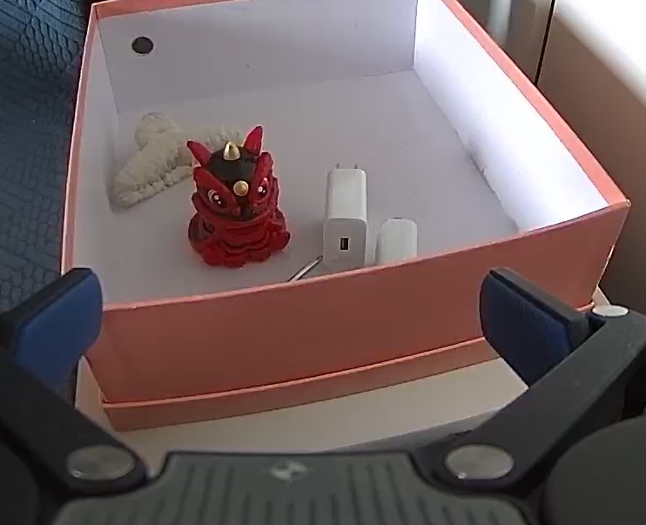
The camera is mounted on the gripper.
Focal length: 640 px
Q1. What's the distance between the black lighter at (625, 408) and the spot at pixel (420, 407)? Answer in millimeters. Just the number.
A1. Not in frame

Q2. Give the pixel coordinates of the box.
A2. (282, 333)

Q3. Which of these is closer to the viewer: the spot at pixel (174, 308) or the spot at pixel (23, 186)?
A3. spot at pixel (174, 308)

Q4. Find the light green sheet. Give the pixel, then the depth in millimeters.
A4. Not found

